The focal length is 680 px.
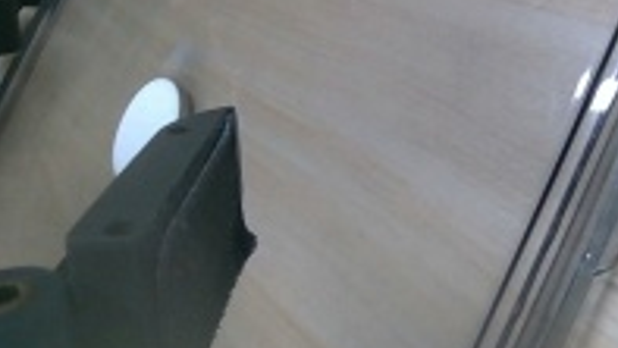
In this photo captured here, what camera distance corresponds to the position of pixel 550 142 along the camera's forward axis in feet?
0.387

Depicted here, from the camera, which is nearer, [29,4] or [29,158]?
[29,158]

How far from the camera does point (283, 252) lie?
16.3cm

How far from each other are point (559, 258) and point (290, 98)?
88mm

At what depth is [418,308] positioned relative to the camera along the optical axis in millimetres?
130

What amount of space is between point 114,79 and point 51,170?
46 millimetres

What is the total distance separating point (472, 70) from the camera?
13.6 centimetres

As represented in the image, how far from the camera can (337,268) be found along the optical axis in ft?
0.490

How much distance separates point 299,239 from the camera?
161mm

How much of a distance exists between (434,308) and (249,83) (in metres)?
0.093

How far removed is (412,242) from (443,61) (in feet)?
0.128

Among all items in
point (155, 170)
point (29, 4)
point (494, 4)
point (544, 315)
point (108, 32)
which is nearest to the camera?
point (155, 170)

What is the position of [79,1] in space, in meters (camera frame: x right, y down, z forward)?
(-0.102, -0.078, 0.313)

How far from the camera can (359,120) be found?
0.157m

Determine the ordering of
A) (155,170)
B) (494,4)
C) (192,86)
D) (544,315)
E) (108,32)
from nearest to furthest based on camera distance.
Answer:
(155,170) → (544,315) → (494,4) → (192,86) → (108,32)

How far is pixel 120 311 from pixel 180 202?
0.014 m

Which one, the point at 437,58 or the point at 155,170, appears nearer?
the point at 155,170

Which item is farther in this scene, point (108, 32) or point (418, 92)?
point (108, 32)

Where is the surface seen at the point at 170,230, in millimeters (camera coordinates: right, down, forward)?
(-15, 6, 77)

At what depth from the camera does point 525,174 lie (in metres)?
0.120

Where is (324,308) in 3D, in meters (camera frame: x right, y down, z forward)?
(0.004, 0.028, 0.149)

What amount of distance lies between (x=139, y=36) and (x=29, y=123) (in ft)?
0.275

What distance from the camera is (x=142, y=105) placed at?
226 mm
